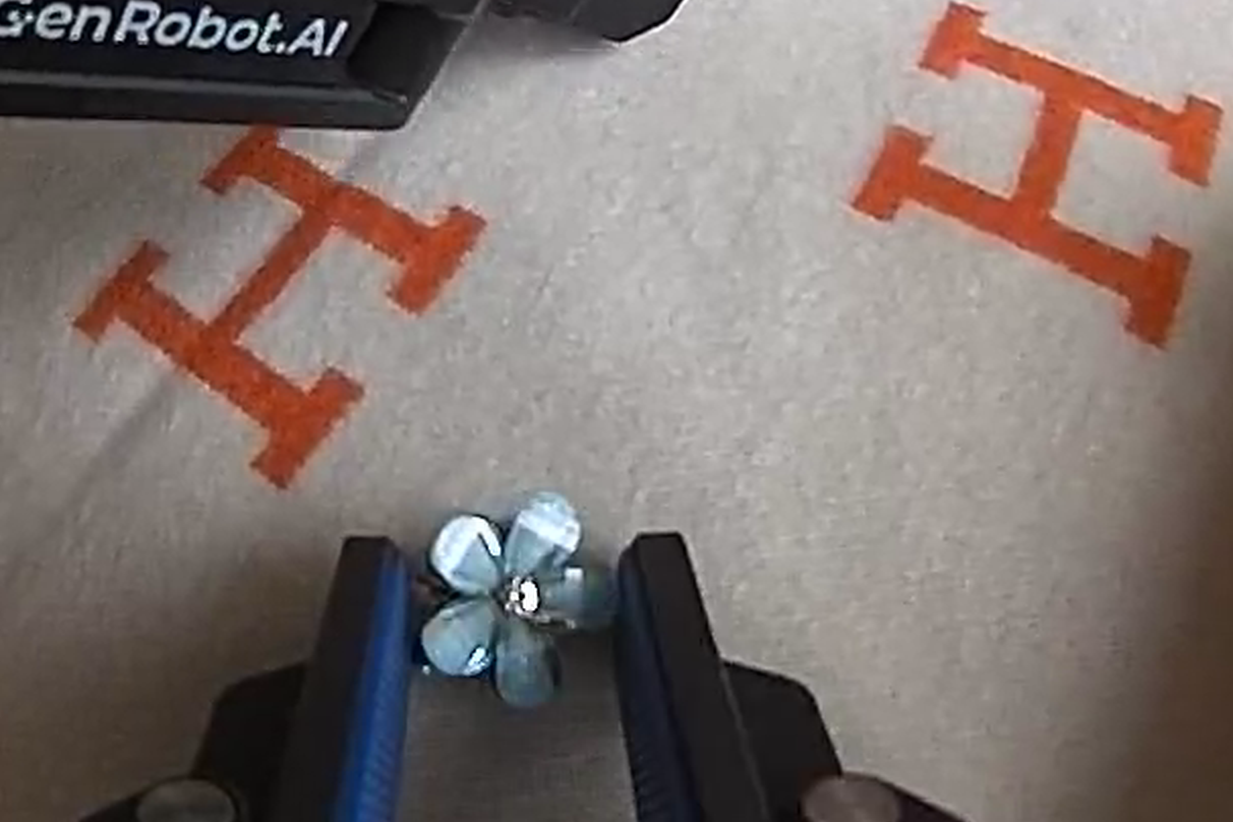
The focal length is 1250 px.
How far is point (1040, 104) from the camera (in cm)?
16.3
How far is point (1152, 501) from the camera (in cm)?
12.5
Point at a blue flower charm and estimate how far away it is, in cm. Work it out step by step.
Pixel: (521, 576)
Opposite edges: (476, 676), (559, 495)
Size in the image = √((559 − 476)² + (676 − 495)²) = 199 px
Physical size ≈ 2.1 cm
Depth = focal length × physical size ÷ size in the image = 1250 × 2.1 ÷ 199 = 13.2 cm
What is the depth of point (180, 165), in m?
0.183
